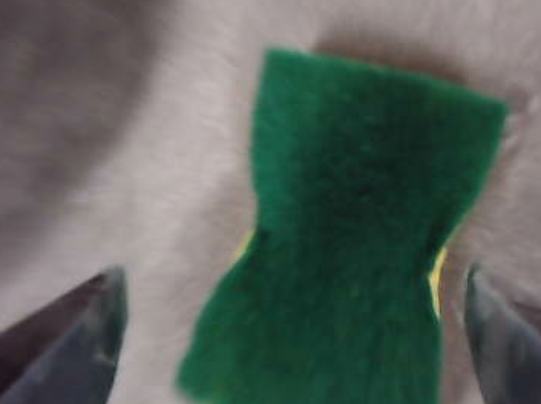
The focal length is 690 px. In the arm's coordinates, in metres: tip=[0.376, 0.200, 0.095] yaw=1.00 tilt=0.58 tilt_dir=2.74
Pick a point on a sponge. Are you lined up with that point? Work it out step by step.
Sponge: pixel (318, 345)
Going straight down, the gripper lands at: (315, 285)
Offset right in the picture ~ 0.001 m
Offset up in the picture ~ -0.015 m
Picture right, in the arm's axes = (cos(yaw), sin(yaw)) = (cos(1.00), sin(1.00)) = (0.540, 0.841)
Picture up, in the arm's axes = (-sin(yaw), cos(yaw)) = (-0.841, 0.540)
Move = offset right * picture right + offset up * picture up = 0.001 * (0.540, 0.841) + (-0.015) * (-0.841, 0.540) = (0.013, -0.007) m
New position = tip + move = (0.376, 0.200) + (0.013, -0.007) = (0.389, 0.193) m
Distance to move = sqrt(0.013**2 + (-0.007)**2) = 0.015 m
Lined up (within 0.02 m)? 0.015 < 0.02, so yes
